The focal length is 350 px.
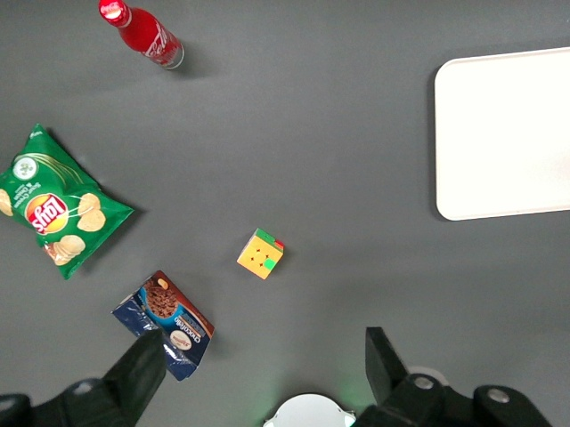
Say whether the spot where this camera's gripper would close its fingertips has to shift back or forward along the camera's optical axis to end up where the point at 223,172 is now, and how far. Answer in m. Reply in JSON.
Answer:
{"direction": "forward", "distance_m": 0.318}

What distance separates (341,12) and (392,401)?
455 millimetres

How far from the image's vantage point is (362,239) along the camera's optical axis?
50.9 centimetres

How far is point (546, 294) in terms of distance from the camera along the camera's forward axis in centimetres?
53.9

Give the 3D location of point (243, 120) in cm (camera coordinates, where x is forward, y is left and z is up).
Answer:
(46.0, 5.9, 13.0)

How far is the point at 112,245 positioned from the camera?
0.514 metres

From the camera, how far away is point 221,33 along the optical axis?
435mm

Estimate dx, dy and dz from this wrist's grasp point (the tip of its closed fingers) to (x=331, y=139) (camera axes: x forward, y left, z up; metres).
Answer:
(0.303, -0.072, 0.159)

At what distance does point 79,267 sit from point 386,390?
1.755 ft

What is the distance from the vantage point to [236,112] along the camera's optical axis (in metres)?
0.457

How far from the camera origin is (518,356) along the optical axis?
22.39 inches

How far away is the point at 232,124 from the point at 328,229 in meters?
0.198

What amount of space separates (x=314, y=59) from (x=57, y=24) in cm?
32.6

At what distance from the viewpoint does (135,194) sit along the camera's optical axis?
0.493m

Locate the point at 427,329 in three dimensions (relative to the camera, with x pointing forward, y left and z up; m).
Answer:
(0.551, -0.225, -0.179)

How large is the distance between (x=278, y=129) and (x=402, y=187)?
191 mm

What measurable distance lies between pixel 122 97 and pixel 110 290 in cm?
28.7

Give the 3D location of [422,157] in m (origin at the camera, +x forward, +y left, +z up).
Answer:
(0.476, -0.187, 0.085)

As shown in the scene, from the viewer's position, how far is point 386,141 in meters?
0.468

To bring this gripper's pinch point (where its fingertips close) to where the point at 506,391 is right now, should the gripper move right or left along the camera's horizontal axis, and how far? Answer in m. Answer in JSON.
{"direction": "right", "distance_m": 0.072}

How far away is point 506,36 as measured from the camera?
441mm

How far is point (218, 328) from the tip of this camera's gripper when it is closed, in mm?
425
